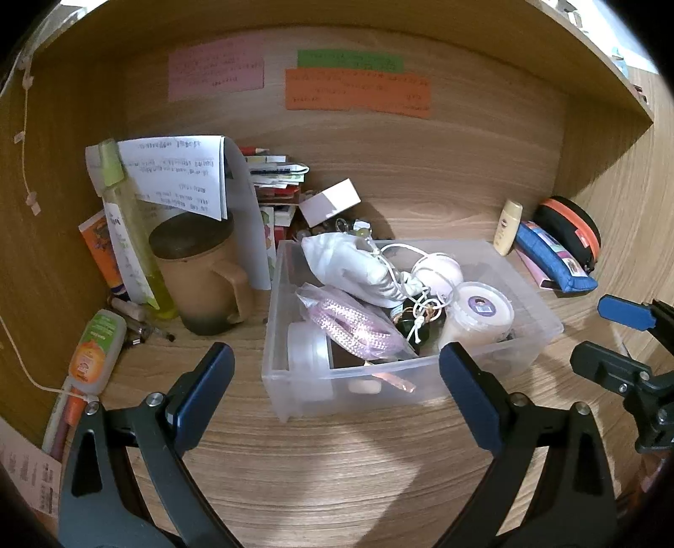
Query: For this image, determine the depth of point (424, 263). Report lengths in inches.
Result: ~10.8 inches
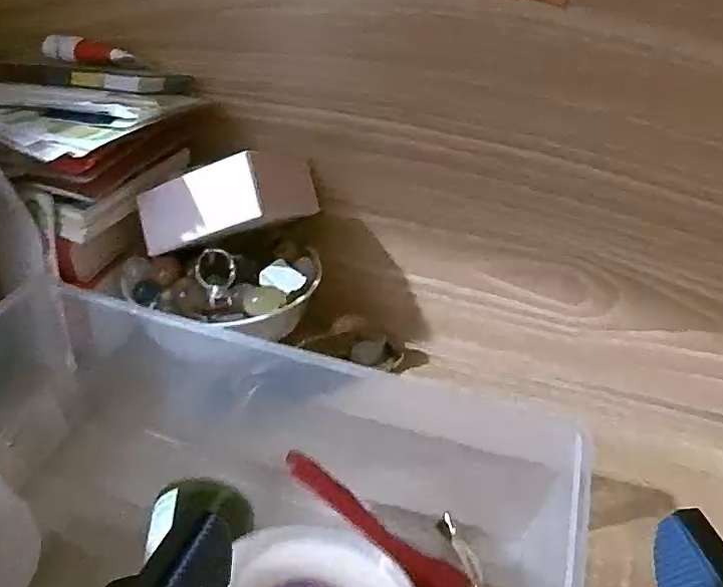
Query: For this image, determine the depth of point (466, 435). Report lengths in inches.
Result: ~9.2 inches
